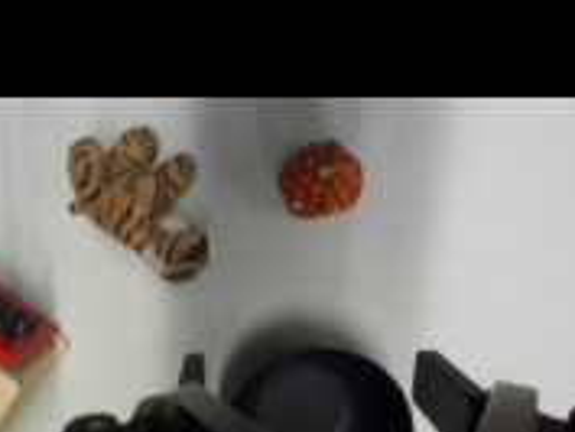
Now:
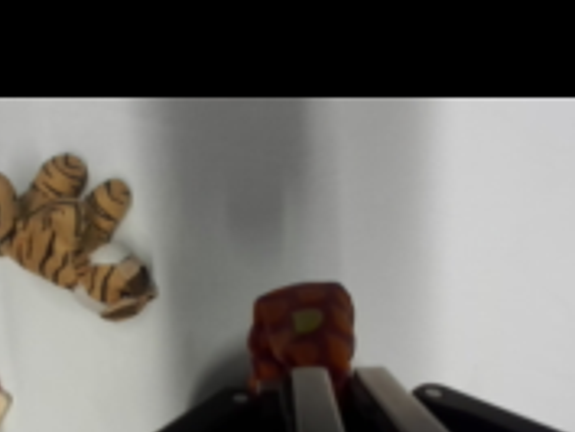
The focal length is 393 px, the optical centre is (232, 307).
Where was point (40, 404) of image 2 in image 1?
[94, 350]
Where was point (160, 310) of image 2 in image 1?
[210, 277]
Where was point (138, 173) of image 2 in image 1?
[204, 151]
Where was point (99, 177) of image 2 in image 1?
[169, 150]
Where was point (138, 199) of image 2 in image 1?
[200, 174]
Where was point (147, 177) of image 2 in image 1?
[212, 155]
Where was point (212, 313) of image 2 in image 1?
[256, 285]
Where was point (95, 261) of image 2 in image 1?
[165, 227]
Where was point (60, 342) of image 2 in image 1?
[117, 297]
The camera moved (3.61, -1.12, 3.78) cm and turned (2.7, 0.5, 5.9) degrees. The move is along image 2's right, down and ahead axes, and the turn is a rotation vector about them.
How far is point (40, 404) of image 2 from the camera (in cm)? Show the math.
In image 1: (94, 350)
Lens distortion: small
Without the rotation = (94, 350) rotated by (-2.7, -0.5, -5.9) degrees = (95, 383)
Disparity in x = 95 − 40 = 55 px
Pixels from centre = 95 − 232 = -137 px
Depth = (focal length × move right − pixels from centre × move ahead) / disparity = (393 × 3.61 − (-137) × 3.78) / 55 = (1418.73 − (-517.86)) / 55 = 1936.59 / 55 = 35.2 cm
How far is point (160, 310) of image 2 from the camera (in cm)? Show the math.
In image 1: (210, 277)
Lens distortion: small
Without the rotation = (210, 277) rotated by (-2.7, -0.5, -5.9) degrees = (205, 298)
Disparity in x = 205 − 160 = 45 px
Pixels from centre = 205 − 232 = -27 px
Depth = (focal length × move right − pixels from centre × move ahead) / disparity = (393 × 3.61 − (-27) × 3.78) / 45 = (1418.73 − (-102.06)) / 45 = 1520.79 / 45 = 33.8 cm
